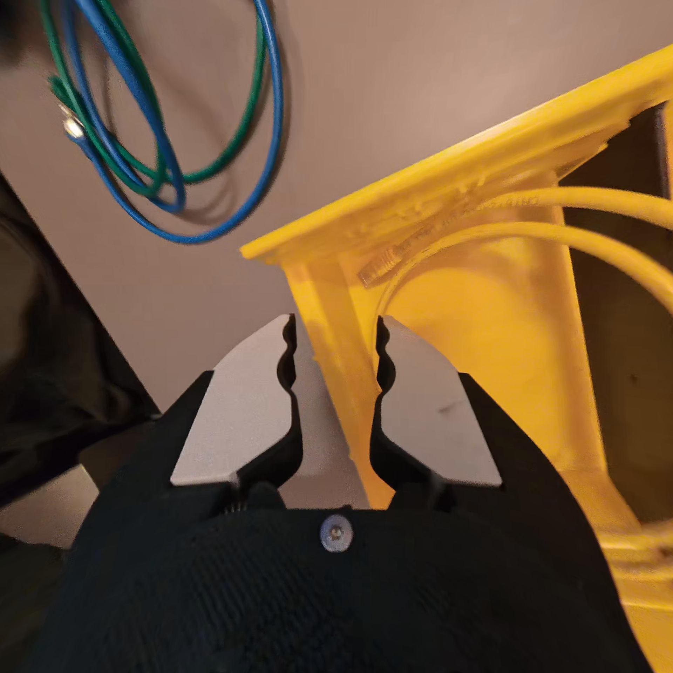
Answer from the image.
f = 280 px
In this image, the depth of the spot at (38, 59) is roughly 240mm.
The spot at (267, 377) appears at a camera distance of 90mm.
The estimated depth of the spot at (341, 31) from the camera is 166mm.
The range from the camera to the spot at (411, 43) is 157mm.
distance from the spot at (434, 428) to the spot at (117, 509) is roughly 73mm
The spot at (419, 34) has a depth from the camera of 155mm.
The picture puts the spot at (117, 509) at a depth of 57mm.
